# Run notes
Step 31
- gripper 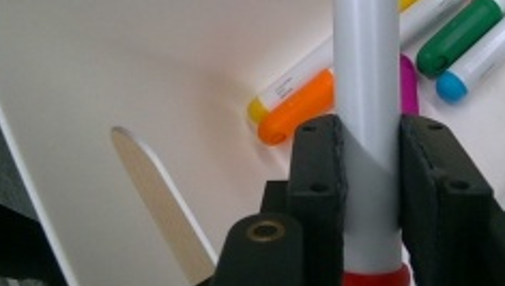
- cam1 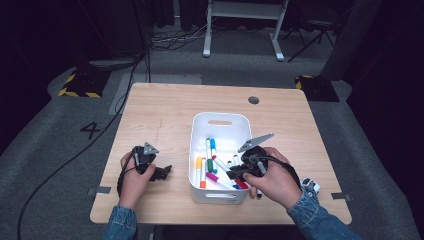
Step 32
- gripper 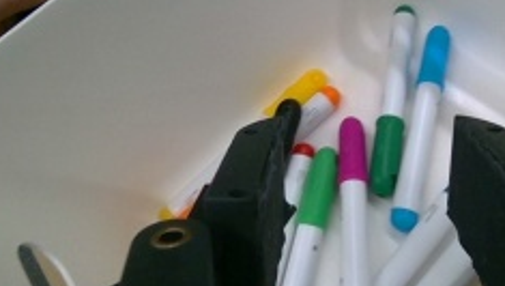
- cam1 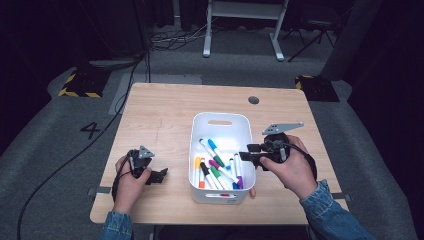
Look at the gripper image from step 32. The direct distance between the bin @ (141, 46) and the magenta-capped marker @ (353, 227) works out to 14 centimeters.
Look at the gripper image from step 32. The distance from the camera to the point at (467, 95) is 27 centimeters.
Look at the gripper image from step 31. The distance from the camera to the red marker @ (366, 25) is 9 centimeters.
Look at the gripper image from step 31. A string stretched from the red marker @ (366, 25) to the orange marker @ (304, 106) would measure 14 centimeters.
